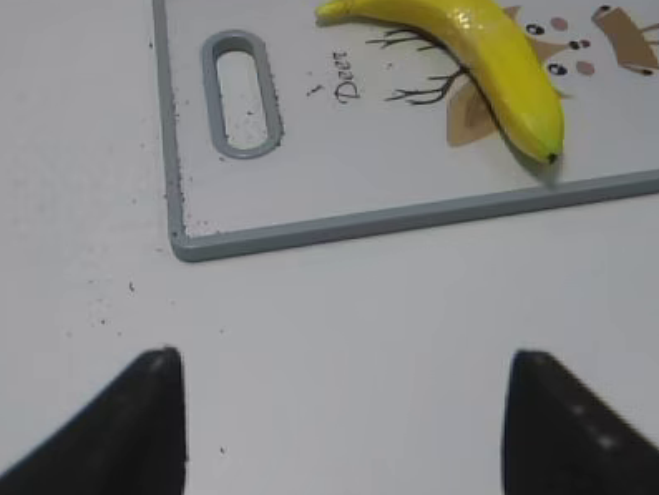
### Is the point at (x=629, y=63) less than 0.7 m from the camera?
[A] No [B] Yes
B

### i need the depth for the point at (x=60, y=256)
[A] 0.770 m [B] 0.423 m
B

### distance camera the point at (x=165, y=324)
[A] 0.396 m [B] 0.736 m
A

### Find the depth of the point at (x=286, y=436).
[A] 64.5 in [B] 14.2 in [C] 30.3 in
B

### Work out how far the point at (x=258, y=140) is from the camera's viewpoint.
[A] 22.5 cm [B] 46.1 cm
B

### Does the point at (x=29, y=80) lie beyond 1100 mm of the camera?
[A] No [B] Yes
A

